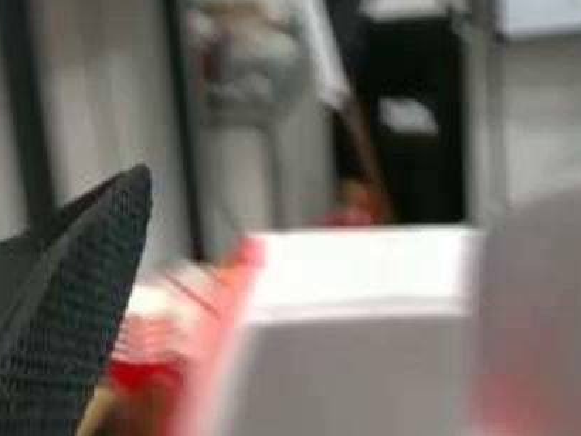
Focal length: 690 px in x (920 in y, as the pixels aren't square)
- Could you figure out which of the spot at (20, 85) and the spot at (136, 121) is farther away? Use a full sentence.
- Of the spot at (20, 85) and the spot at (136, 121), the one sitting further away is the spot at (136, 121).
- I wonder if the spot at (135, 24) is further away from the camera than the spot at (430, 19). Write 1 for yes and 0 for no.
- 0
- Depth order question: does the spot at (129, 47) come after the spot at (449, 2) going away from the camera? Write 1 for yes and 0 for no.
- 0
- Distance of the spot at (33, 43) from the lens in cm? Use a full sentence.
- The photo places the spot at (33, 43) at a depth of 82 cm.
